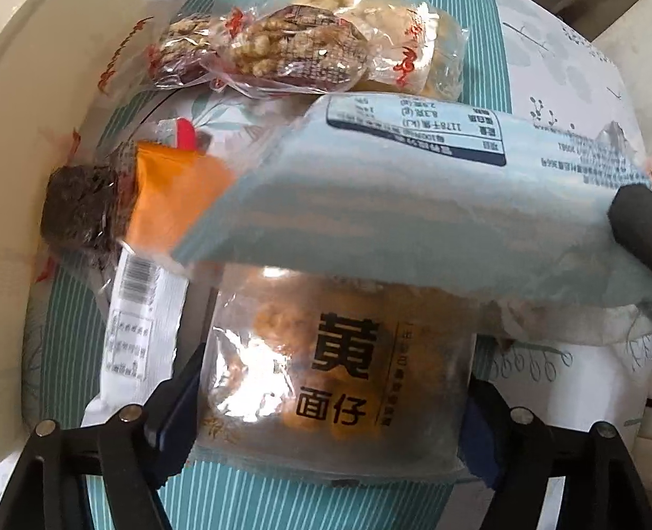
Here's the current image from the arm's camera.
The distance from the camera to pixel x=78, y=191 is 11 cm.
Relative to the camera, pixel x=489, y=85 sits at a depth of 17 cm.
From where the picture was taken, pixel x=446, y=387 is about 9 cm away.
